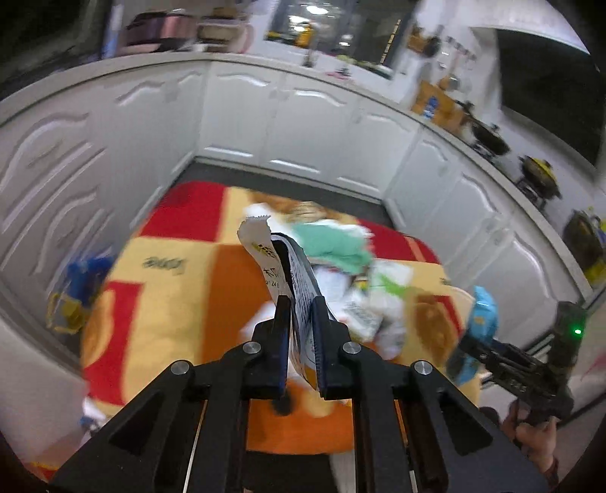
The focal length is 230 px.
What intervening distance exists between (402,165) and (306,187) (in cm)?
69.8

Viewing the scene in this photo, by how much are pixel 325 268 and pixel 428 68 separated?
1.86 m

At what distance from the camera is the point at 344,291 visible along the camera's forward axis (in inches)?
11.80

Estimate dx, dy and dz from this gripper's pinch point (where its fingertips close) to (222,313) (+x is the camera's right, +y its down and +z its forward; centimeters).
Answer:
(-9.0, 4.1, 12.3)

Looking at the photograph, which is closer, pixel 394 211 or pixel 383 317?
pixel 383 317

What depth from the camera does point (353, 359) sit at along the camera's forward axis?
69 millimetres

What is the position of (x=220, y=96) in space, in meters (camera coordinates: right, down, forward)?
(-0.470, -0.892, 1.104)

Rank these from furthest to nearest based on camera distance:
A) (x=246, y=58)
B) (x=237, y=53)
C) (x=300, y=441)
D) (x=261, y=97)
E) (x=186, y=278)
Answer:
(x=237, y=53) → (x=261, y=97) → (x=246, y=58) → (x=186, y=278) → (x=300, y=441)

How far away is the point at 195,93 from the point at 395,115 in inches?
46.60

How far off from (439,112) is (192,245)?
1861mm

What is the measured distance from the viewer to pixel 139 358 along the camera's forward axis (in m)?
0.18

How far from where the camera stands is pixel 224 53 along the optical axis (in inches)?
35.64

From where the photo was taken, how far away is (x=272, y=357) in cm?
7.3

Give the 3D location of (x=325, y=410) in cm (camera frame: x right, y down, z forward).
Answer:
(2.6, 17.0, 20.1)

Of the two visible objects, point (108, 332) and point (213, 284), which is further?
point (213, 284)

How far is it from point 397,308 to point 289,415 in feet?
0.60

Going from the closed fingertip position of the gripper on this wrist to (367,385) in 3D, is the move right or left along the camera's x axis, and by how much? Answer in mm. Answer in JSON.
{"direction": "right", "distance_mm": 19}

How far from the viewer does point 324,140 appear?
134.5 cm

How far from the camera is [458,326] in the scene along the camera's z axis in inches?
13.52

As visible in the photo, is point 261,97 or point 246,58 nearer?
point 246,58

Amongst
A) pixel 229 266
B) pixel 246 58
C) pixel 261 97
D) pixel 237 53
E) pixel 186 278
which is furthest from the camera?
pixel 237 53

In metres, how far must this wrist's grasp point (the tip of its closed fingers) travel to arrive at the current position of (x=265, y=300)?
0.16

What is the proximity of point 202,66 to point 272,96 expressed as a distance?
45.3cm

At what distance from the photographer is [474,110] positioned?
45.82 inches

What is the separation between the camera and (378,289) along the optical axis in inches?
11.32

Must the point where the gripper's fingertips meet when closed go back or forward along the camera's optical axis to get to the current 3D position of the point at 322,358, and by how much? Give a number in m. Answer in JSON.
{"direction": "back", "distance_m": 0.057}

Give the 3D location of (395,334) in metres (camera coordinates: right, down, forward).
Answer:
(0.122, 0.110, 0.267)
